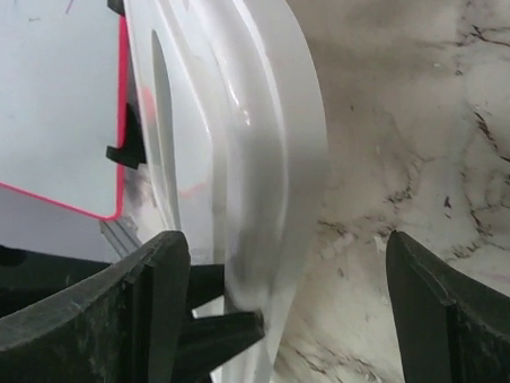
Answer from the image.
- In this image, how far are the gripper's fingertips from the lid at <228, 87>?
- 0.053 metres
